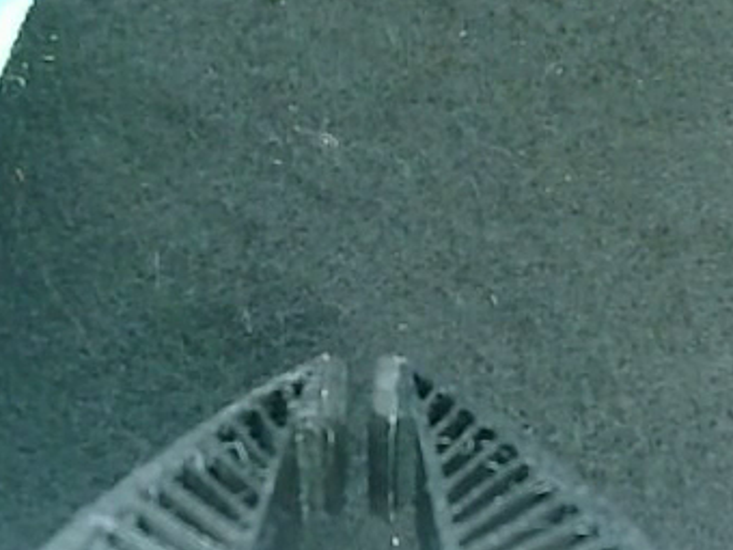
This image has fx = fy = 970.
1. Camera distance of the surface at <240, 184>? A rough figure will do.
Its depth is about 0.17m.
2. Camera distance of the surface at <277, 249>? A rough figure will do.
Its depth is about 0.17m.
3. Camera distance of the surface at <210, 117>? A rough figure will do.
Its depth is about 0.18m.
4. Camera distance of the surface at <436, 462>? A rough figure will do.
Its depth is about 0.11m.
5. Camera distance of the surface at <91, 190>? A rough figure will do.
Its depth is about 0.18m.
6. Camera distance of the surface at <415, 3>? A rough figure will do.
Its depth is about 0.18m.
